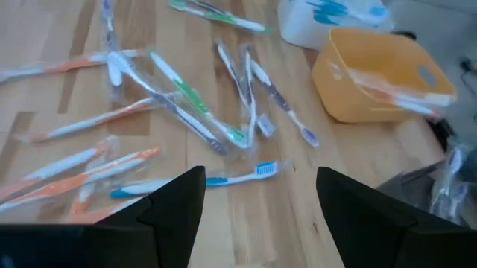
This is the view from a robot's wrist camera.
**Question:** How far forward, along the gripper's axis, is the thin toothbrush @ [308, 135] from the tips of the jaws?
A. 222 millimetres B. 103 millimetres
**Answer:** A

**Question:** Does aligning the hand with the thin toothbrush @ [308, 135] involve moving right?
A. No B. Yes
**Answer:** B

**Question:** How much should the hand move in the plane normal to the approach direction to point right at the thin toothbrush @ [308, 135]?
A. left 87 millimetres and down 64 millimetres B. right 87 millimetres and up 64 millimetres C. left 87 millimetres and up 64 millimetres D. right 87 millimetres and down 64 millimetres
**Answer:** D

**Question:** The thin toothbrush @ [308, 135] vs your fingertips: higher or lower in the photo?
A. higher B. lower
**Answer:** A

